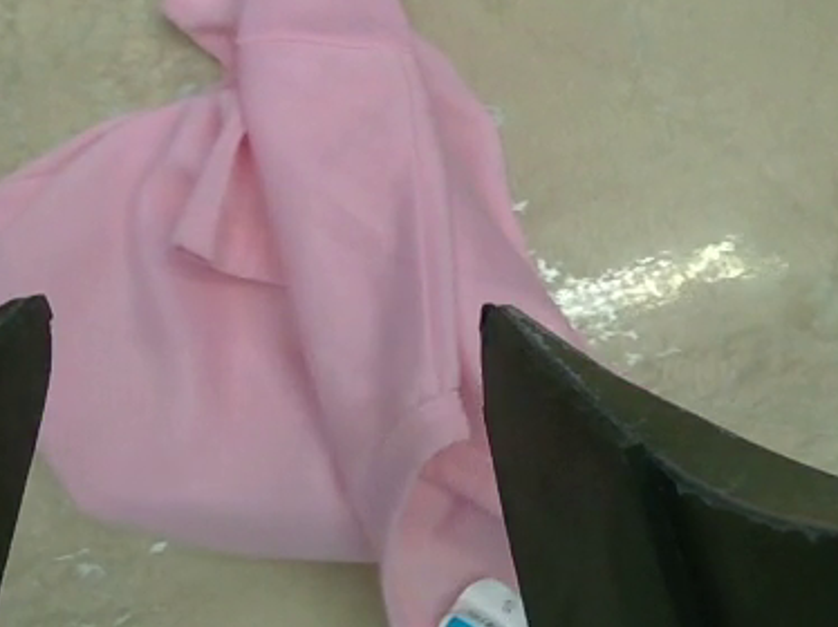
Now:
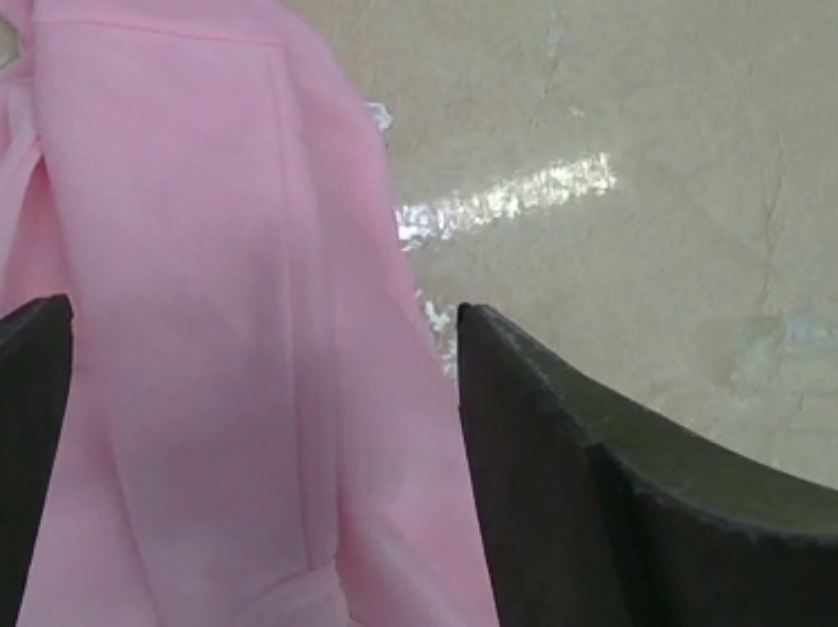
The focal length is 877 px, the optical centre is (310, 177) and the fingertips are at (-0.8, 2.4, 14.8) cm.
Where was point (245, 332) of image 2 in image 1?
[389, 240]
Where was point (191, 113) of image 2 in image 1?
[348, 98]
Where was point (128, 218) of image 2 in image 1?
[306, 169]
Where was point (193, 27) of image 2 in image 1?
[348, 41]
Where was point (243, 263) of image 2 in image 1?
[386, 193]
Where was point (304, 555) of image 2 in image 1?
[435, 387]
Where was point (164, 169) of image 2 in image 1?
[330, 135]
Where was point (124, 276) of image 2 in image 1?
[303, 207]
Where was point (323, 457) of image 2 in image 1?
[446, 319]
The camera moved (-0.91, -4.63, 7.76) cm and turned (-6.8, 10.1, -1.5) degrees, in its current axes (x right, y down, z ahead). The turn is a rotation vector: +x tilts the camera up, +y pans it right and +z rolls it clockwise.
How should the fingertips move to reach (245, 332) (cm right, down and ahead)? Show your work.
In image 1: (389, 240)
Lens distortion: small
Without the rotation = (389, 240) rotated by (6.8, -10.1, 1.5) degrees = (234, 136)
Shift in y = 136 - 332 = -196 px
Pixels from centre = 136 - 177 = -41 px
Depth = (focal length * move down - pixels from centre * move ahead) / shift = (877 * (-4.63) - (-41) * 7.76) / (-196) = (-4060.51 - (-318.16)) / (-196) = -3742.35 / (-196) = 19.1 cm
Right of the camera = (x - centre x) * depth / focal length = (245 - 310) * 19.1 / 877 = -1.4 cm
Down from the camera = (y - centre y) * depth / focal length = (332 - 177) * 19.1 / 877 = 3.4 cm
Offset = (right, down, depth) - fingertips = (-1.4, 3.4, 19.1) - (-0.8, 2.4, 14.8) = (-0.6, 1.0, 4.3) cm
Between the fingers? no
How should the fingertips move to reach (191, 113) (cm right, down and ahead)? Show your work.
In image 1: (348, 98)
Lens distortion: small
Without the rotation = (348, 98) rotated by (6.8, -10.1, 1.5) degrees = (195, -11)
Shift in y = -11 - 113 = -124 px
Pixels from centre = -11 - 177 = -188 px
Depth = (focal length * move down - pixels from centre * move ahead) / shift = (877 * (-4.63) - (-188) * 7.76) / (-124) = (-4060.51 - (-1458.88)) / (-124) = -2601.63 / (-124) = 21.0 cm
Right of the camera = (x - centre x) * depth / focal length = (191 - 310) * 21.0 / 877 = -2.8 cm
Down from the camera = (y - centre y) * depth / focal length = (113 - 177) * 21.0 / 877 = -1.5 cm
Offset = (right, down, depth) - fingertips = (-2.8, -1.5, 21.0) - (-0.8, 2.4, 14.8) = (-2.0, -3.9, 6.2) cm
Between the fingers? no
